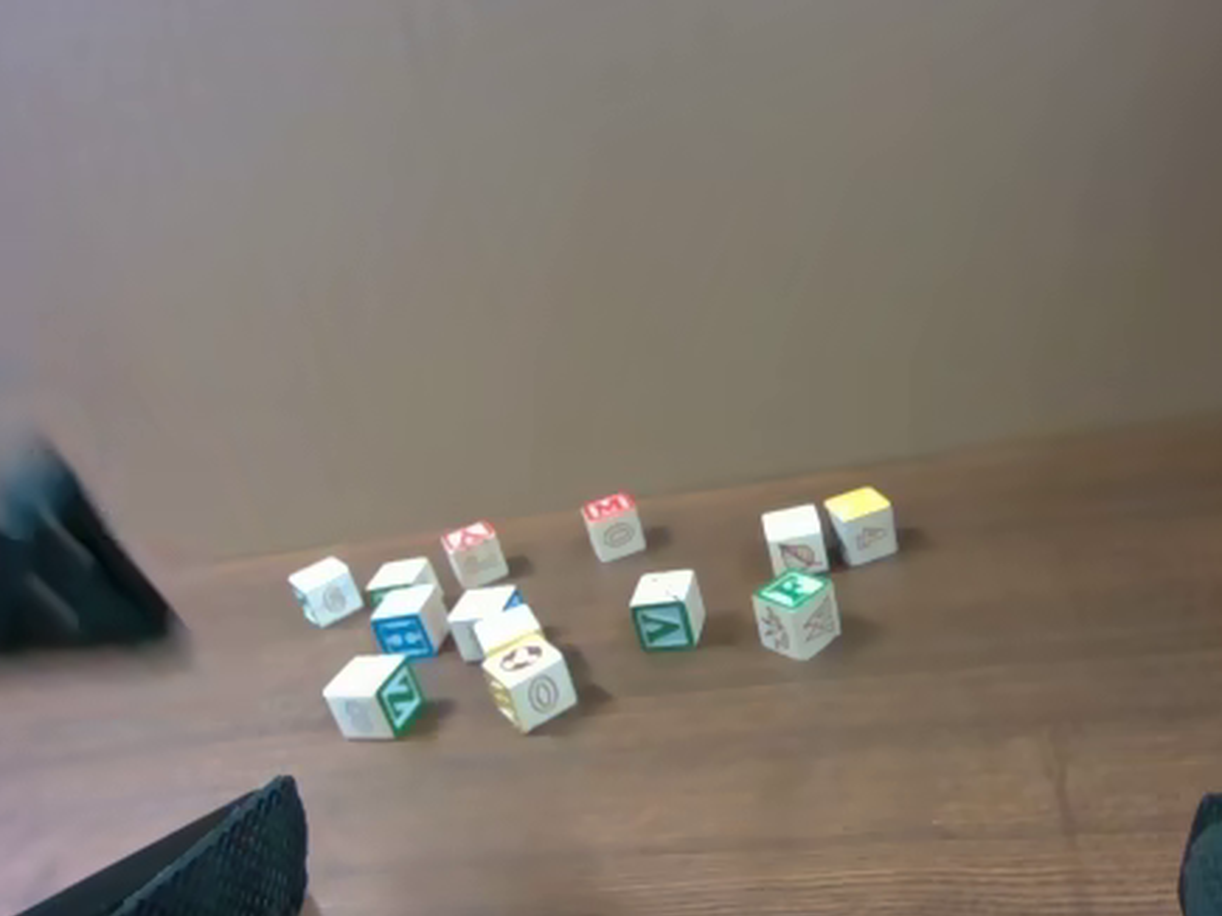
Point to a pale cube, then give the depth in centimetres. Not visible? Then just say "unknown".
(529,678), 41.9 cm
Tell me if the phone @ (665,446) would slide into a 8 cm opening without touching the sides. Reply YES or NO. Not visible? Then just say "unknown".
unknown
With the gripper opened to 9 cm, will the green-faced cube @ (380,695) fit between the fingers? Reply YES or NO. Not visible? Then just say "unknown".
YES
